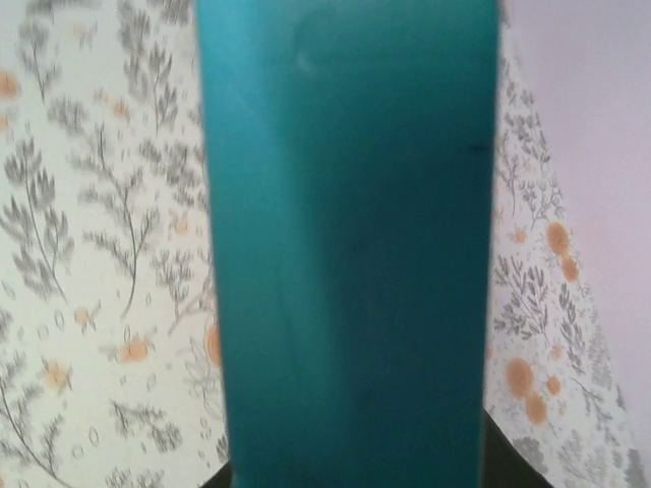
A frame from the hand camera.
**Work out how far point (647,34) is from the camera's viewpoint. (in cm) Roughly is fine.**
Approx. 42 centimetres.

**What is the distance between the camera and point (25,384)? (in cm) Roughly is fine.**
Approx. 28 centimetres.

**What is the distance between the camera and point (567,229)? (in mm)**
Approx. 526 millimetres.

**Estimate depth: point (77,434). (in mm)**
Approx. 286 millimetres.

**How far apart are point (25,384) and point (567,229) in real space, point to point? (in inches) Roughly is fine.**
Approx. 22 inches.

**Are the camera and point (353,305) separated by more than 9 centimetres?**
No.

